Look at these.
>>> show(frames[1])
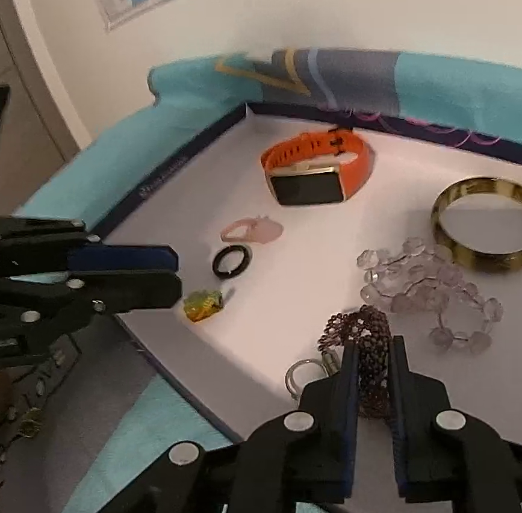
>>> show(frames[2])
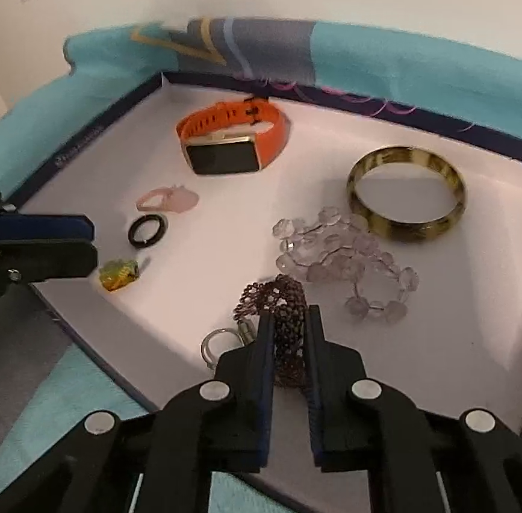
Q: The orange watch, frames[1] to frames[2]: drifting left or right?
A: Left.
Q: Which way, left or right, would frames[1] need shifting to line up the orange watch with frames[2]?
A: Left.
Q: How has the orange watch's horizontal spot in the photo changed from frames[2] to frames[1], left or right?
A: Right.
